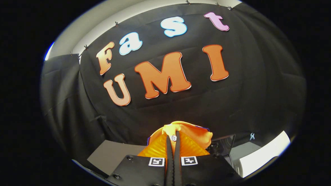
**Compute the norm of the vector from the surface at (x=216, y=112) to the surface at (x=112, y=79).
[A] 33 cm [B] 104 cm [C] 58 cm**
B

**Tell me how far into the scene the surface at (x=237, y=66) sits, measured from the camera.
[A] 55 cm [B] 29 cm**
A

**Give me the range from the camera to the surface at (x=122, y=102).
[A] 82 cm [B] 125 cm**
A

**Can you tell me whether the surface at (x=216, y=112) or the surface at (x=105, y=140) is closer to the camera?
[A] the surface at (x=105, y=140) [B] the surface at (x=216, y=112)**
A

